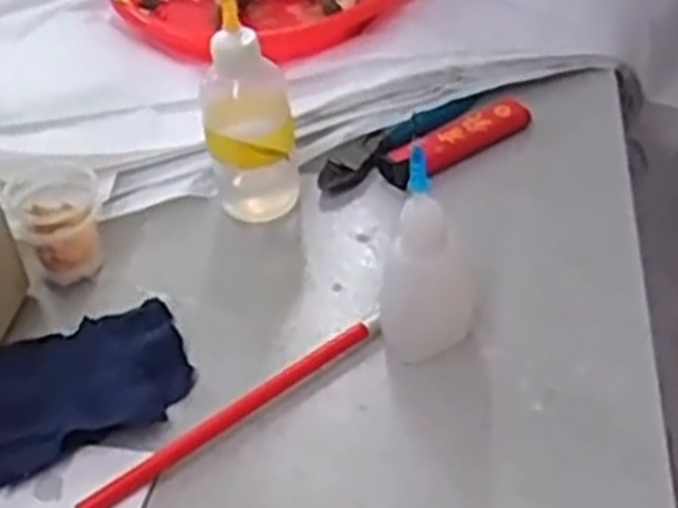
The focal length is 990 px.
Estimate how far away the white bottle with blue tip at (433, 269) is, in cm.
36.8
